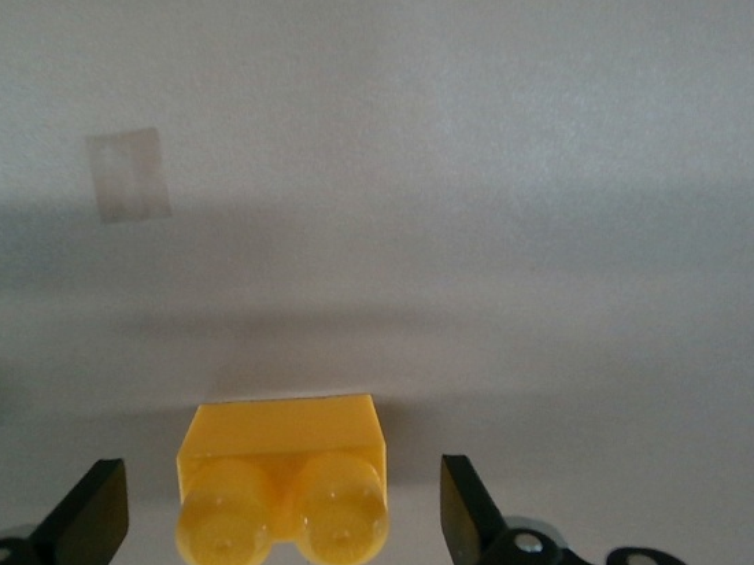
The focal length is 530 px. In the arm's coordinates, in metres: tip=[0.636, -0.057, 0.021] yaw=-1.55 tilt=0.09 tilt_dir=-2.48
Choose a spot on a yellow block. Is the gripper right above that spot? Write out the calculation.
Yellow block: at (284, 482)
Spot straight below the gripper: (286, 467)
Error right in the image ≈ -0.001 m
Error up in the image ≈ -0.002 m
Image right, in the arm's axes = (cos(yaw), sin(yaw)) = (cos(-1.55), sin(-1.55)) = (0.021, -1.000)
Image up, in the arm's axes = (-sin(yaw), cos(yaw)) = (1.000, 0.021)
Move = error right · image right + error up · image up = -0.001 · (0.021, -1.000) + (-0.002) · (1.000, 0.021) = (-0.002, 0.001) m
New position = tip + move = (0.636, -0.057) + (-0.002, 0.001) = (0.634, -0.056) m
Distance to move = √((-0.002)² + 0.001²) = 0.002 m
Lined up (within 0.02 m)? 0.002 < 0.02, so yes
